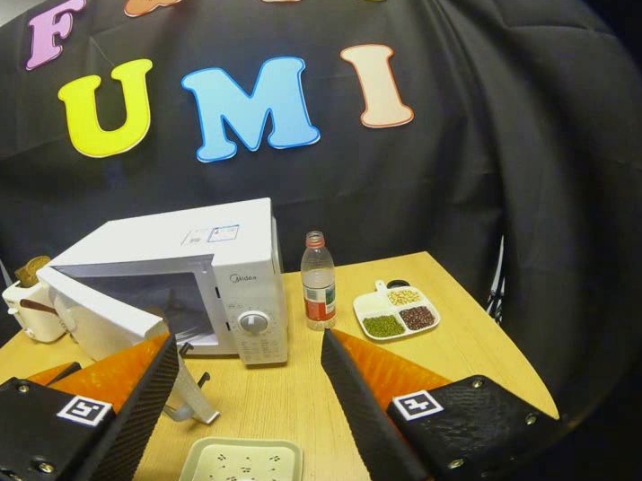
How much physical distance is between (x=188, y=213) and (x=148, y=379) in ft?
1.735

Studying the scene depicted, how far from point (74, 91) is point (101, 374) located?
0.950 metres

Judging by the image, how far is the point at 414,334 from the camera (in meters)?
0.498

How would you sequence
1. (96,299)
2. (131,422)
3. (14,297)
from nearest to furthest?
(131,422) → (96,299) → (14,297)

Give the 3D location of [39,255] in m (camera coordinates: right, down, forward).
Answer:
(-0.893, 0.084, 0.600)

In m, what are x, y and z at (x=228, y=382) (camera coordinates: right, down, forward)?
(-0.133, 0.268, 0.401)

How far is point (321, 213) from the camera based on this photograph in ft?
2.640

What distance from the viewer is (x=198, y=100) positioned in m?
0.636

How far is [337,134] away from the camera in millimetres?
740

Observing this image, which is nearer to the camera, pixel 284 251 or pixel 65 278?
pixel 65 278

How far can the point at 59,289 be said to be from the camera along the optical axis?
0.859 feet

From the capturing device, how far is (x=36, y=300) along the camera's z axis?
0.387 metres

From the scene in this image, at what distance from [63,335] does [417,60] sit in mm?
1317

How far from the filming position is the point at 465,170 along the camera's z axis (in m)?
0.796

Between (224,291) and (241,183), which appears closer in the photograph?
(224,291)

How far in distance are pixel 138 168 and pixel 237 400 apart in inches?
27.76

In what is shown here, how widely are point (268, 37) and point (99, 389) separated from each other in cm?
89.5

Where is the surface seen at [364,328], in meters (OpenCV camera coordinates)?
(0.089, 0.184, 0.511)

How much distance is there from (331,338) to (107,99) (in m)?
0.895

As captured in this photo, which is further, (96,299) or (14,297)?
(14,297)

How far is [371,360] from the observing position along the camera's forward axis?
0.395 feet

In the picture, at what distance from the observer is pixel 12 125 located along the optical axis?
1.421ft

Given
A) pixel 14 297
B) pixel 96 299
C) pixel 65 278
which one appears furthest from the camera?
pixel 14 297
